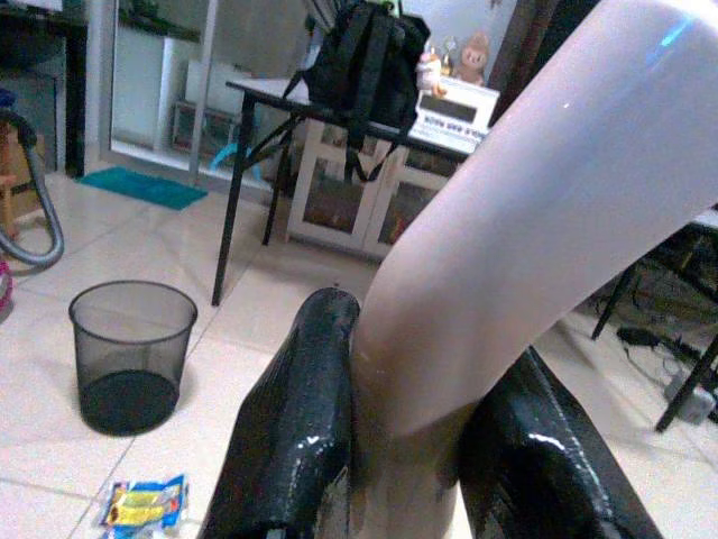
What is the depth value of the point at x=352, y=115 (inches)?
38.5 in
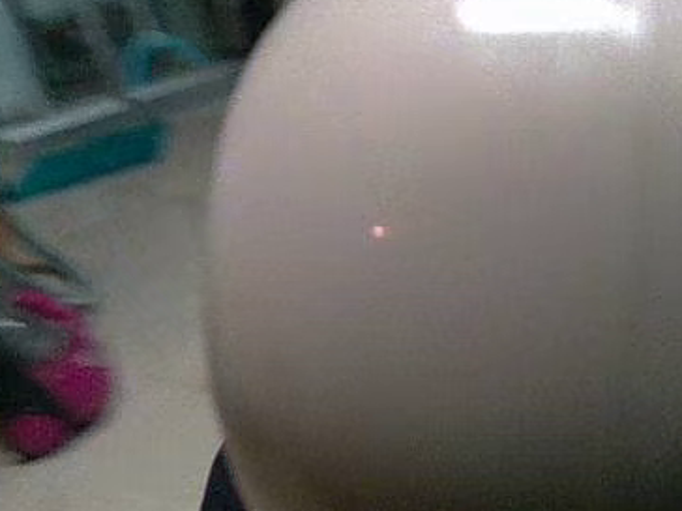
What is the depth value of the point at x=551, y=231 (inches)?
2.2 in
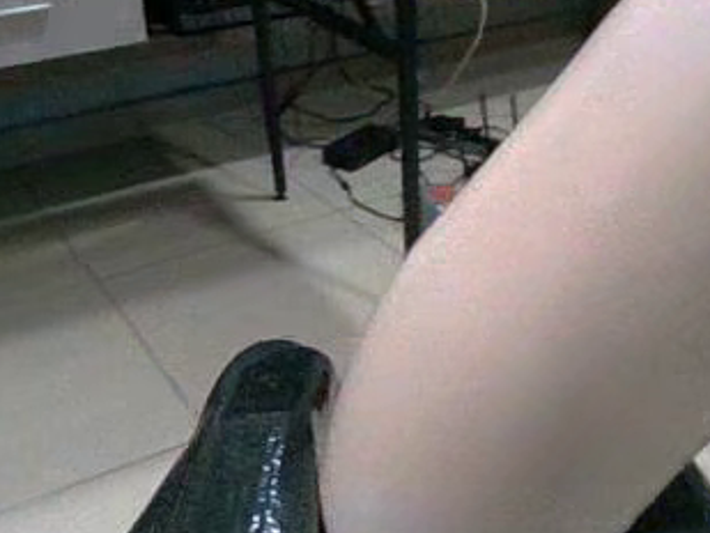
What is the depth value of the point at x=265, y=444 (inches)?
2.5 in
